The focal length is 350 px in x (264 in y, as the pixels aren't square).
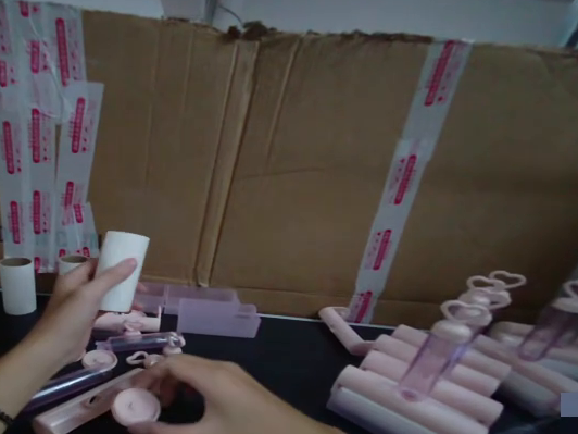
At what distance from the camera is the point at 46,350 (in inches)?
8.38

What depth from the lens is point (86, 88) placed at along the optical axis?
41.4 cm

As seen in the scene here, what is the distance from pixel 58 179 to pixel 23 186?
0.055 meters

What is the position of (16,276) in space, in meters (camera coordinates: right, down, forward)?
(-0.359, 0.099, 0.385)

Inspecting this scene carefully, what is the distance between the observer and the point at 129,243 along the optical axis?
0.319m

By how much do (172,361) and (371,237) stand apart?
0.413 metres

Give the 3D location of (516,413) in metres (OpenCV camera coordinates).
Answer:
(0.251, 0.300, 0.465)

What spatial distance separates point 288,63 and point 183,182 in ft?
0.708

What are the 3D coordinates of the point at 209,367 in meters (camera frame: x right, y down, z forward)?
(-0.056, 0.149, 0.245)

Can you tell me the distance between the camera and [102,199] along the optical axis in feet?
1.514

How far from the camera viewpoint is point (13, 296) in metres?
0.387

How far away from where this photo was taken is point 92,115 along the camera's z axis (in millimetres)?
425

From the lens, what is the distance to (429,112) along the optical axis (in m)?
0.554

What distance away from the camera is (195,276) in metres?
0.534

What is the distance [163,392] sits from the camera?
268 millimetres

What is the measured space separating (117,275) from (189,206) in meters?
0.241

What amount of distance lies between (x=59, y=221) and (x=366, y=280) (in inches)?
19.29
